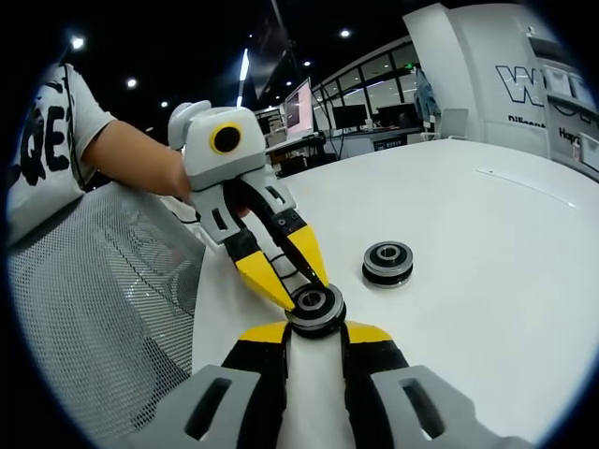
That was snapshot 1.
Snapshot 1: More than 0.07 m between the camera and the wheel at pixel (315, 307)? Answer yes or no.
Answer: yes
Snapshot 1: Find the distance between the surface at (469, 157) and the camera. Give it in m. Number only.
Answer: 0.429
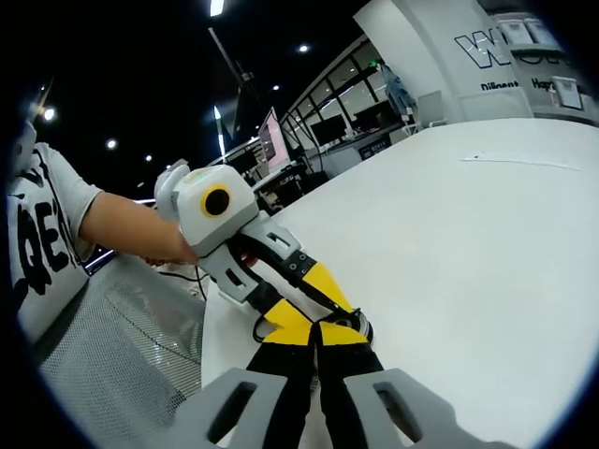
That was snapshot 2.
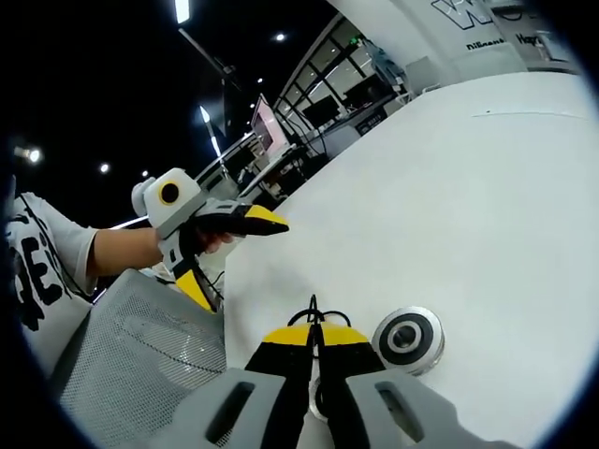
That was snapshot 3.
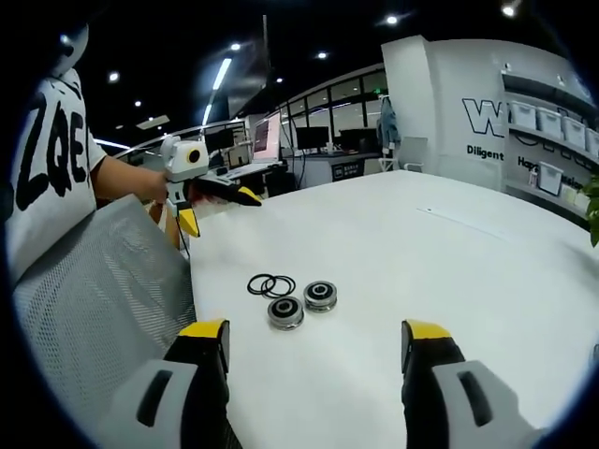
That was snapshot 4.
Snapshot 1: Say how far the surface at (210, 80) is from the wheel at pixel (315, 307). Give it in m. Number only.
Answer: 4.064
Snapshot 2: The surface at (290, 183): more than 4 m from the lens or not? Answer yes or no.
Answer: no
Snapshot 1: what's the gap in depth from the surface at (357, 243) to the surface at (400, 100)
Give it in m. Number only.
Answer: 2.520
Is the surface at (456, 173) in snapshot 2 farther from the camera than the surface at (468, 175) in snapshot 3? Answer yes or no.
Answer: yes
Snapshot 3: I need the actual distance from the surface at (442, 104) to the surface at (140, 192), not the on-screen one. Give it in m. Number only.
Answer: 0.737
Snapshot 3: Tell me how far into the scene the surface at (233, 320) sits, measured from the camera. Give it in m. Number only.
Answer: 0.250
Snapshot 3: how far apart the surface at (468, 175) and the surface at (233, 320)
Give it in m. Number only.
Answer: 0.356
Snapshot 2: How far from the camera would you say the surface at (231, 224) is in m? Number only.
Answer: 0.173
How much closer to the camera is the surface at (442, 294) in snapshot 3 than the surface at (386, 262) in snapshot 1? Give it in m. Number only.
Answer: 0.040
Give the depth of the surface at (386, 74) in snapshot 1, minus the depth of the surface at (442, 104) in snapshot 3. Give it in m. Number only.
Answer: 2.225
